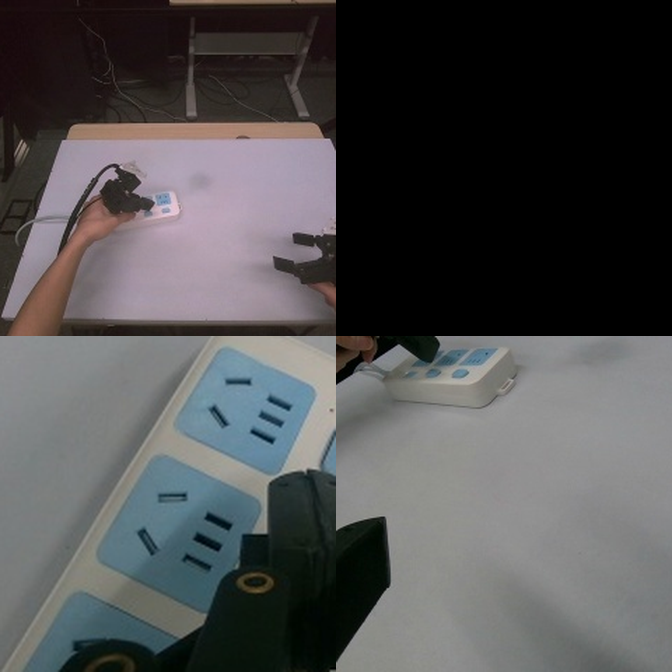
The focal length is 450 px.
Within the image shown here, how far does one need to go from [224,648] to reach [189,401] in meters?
0.09

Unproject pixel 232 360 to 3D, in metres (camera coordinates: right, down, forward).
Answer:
(0.020, -0.046, 0.140)

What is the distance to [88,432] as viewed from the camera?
0.17 metres

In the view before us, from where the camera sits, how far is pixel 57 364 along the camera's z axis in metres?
0.18

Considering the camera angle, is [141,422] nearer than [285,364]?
No

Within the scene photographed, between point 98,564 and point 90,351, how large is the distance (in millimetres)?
91

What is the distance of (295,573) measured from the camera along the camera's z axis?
7.5 cm

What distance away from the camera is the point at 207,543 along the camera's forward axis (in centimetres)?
12.3

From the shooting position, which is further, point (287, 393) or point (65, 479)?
point (65, 479)

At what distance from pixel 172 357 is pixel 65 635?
107 mm

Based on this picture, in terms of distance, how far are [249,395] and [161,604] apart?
2.61 inches

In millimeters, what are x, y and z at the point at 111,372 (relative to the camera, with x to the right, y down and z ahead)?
(-20, -49, 174)

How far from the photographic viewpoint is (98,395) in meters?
0.17

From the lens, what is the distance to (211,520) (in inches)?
4.91

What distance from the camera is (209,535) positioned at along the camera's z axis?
0.405 feet

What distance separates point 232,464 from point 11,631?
0.08 m

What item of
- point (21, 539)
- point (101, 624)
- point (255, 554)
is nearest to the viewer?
point (255, 554)

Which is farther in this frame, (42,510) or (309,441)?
(42,510)

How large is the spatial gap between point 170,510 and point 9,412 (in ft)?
0.26

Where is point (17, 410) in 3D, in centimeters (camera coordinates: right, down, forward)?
(-5.1, -3.3, 17.1)

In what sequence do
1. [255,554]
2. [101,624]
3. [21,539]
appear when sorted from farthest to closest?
[21,539], [101,624], [255,554]

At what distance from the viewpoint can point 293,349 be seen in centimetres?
14.0

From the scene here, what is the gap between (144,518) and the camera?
4.97 inches
